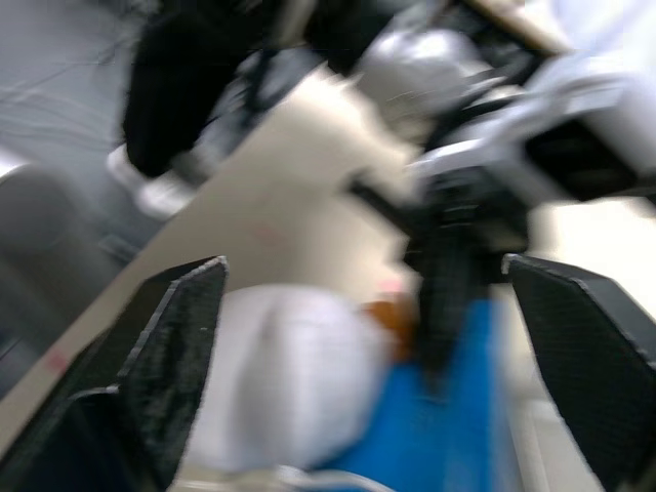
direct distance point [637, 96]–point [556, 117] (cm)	2
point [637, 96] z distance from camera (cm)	12
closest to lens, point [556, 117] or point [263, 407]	point [263, 407]
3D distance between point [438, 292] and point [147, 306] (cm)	10
